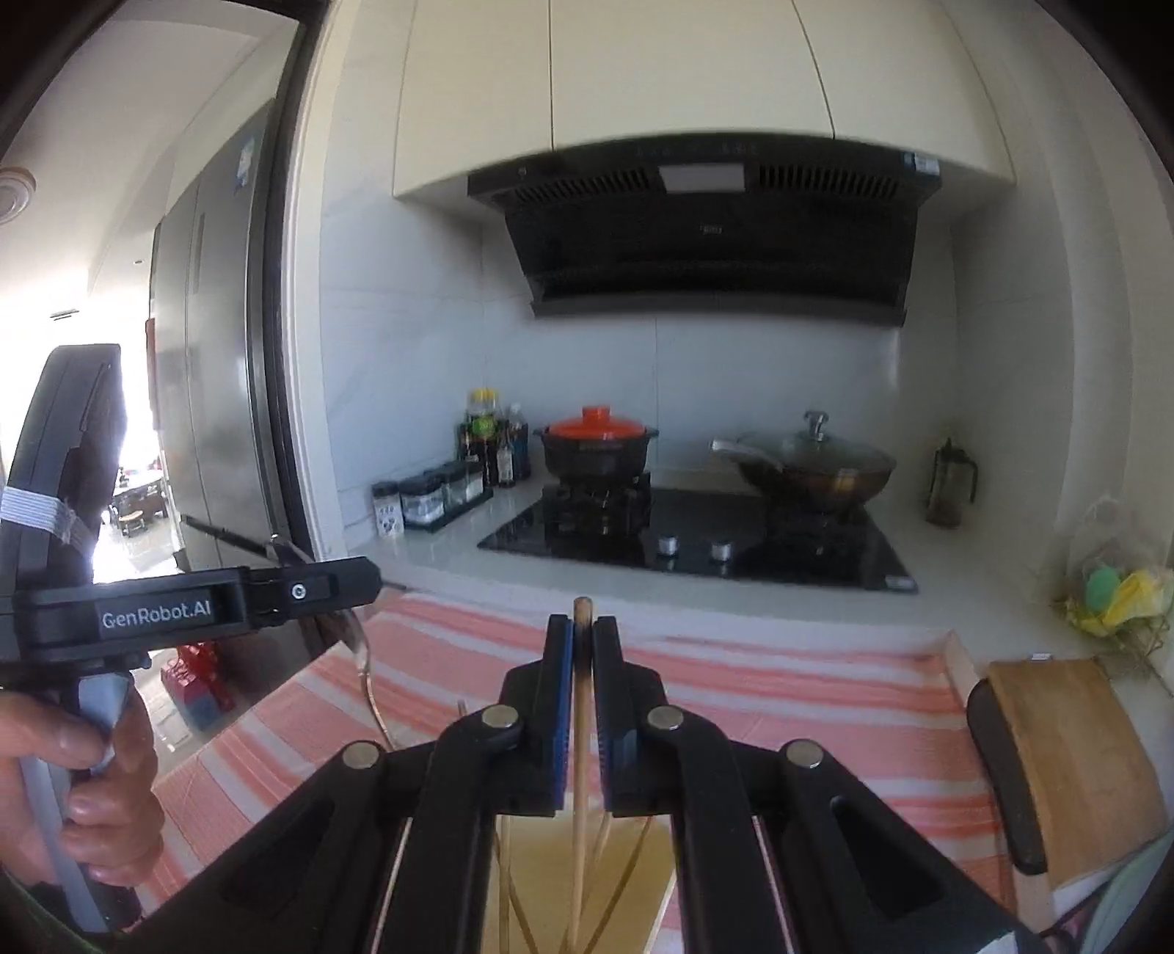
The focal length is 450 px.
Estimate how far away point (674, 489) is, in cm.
106.6
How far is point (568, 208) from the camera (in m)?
0.80
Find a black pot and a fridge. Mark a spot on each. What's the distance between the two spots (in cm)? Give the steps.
Black pot: at (572, 459), depth ≈ 84.3 cm
Fridge: at (218, 409), depth ≈ 78.4 cm
Gap in the image plane ≈ 84.0 cm
Depth gap = 84.3 − 78.4 = 5.9 cm
Distance = √(gap in the image plane² + depth gap²) = √(84.0² + 5.9²) = 84.2 cm
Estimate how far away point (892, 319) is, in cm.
74.9
